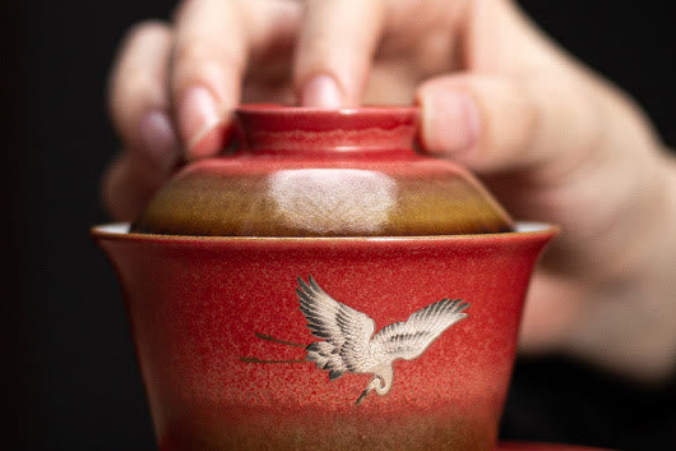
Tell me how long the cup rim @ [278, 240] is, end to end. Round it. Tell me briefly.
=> About 4 inches.
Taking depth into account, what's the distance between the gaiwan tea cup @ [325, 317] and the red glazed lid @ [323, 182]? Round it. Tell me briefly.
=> That's roughly 1 inch.
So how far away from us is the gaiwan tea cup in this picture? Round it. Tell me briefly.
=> Roughly 16 inches from the viewpoint.
